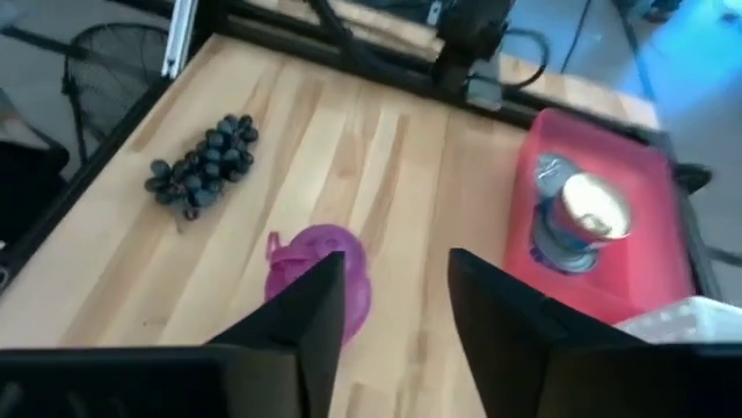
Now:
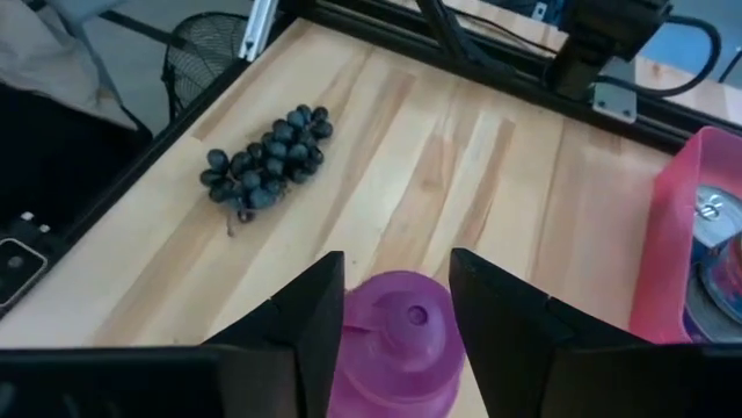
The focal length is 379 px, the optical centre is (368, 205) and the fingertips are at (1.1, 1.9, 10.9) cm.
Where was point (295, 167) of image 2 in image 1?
[229, 169]
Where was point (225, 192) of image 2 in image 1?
[170, 195]
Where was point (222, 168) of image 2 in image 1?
[165, 176]
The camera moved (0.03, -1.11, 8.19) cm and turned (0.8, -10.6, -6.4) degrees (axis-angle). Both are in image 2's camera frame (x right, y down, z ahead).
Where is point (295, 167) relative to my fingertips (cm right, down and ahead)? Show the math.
Match in image 1: (229, 169)
Lens distortion: small
Without the rotation = (229, 169) rotated by (-0.8, 10.6, 6.4) degrees = (309, 165)
Parallax in x = 309 - 295 = 14 px
Pixels from centre = 309 - 368 = -59 px
Depth = (focal length * move right - pixels from centre * move ahead) / parallax = (379 * 0.03 - (-59) * 8.19) / 14 = (11.37 - (-483.21)) / 14 = 494.58 / 14 = 35.3 cm
Right of the camera = (x - centre x) * depth / focal length = (295 - 368) * 35.3 / 379 = -6.8 cm
Down from the camera = (y - centre y) * depth / focal length = (167 - 205) * 35.3 / 379 = -3.5 cm
Offset = (right, down, depth) - fingertips = (-6.8, -3.5, 35.3) - (1.1, 1.9, 10.9) = (-7.9, -5.4, 24.4) cm
If I closed now, would that point be between the fingertips? no
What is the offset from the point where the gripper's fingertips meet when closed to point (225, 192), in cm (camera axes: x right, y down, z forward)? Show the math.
Match in image 1: (170, 195)
Lens distortion: small
Without the rotation = (170, 195) rotated by (-0.8, 10.6, 6.4) degrees = (254, 184)
Parallax in x = 254 - 225 = 29 px
Pixels from centre = 254 - 368 = -114 px
Depth = (focal length * move right - pixels from centre * move ahead) / parallax = (379 * 0.03 - (-114) * 8.19) / 29 = (11.37 - (-933.66)) / 29 = 945.03 / 29 = 32.6 cm
Right of the camera = (x - centre x) * depth / focal length = (225 - 368) * 32.6 / 379 = -12.3 cm
Down from the camera = (y - centre y) * depth / focal length = (192 - 205) * 32.6 / 379 = -1.1 cm
Offset = (right, down, depth) - fingertips = (-12.3, -1.1, 32.6) - (1.1, 1.9, 10.9) = (-13.4, -3.0, 21.7) cm
If I closed now, would that point be between the fingertips? no
